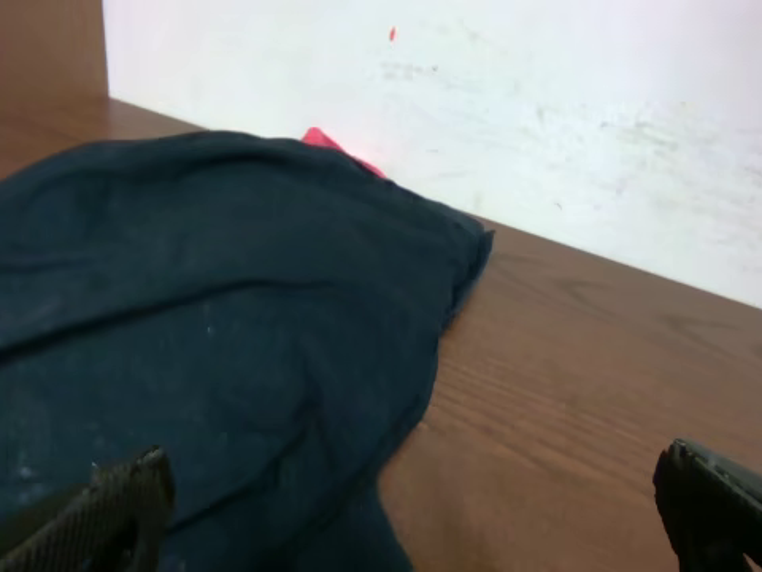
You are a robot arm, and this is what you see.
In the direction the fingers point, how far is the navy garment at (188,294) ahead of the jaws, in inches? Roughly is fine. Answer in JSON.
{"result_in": 6}
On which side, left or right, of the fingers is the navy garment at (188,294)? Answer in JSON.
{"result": "left"}
